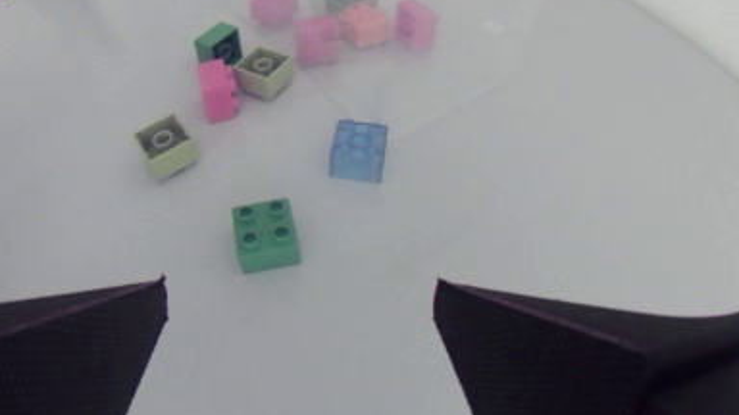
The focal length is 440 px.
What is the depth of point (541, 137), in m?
0.282
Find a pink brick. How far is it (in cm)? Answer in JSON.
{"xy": [218, 85], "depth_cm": 27.9}
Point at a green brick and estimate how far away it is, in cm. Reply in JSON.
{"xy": [266, 231], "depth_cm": 22.1}
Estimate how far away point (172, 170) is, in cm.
26.4
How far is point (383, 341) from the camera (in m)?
0.202
